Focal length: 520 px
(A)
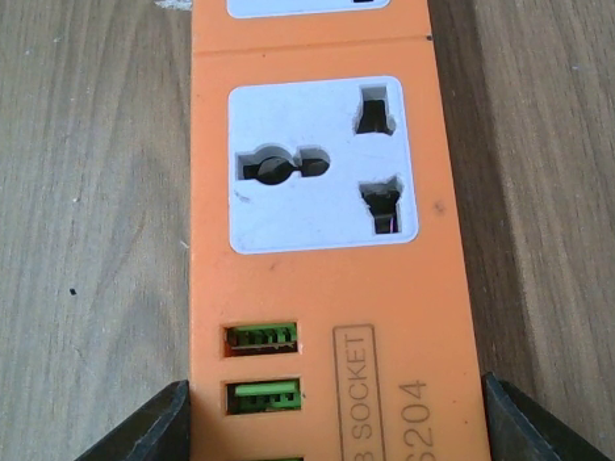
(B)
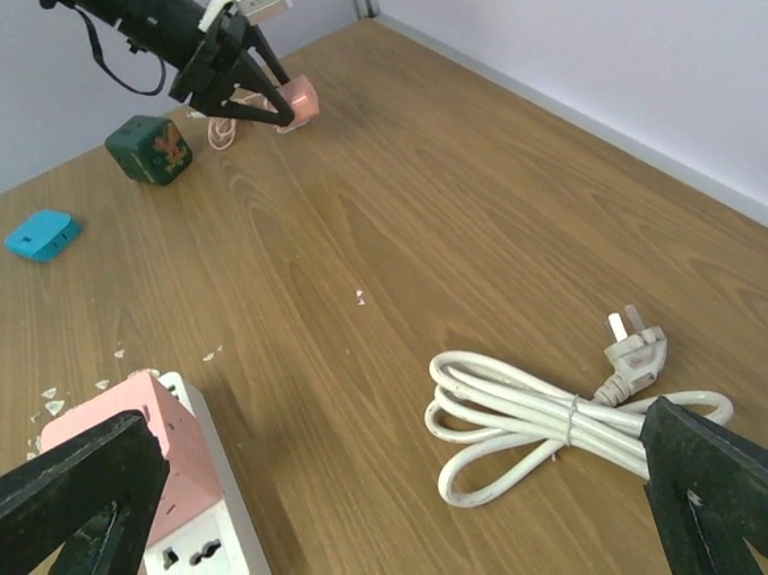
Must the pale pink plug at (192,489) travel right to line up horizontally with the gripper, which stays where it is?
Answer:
Yes
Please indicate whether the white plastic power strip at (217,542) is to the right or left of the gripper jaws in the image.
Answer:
Left
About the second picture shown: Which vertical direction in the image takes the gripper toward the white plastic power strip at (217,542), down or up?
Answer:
Down
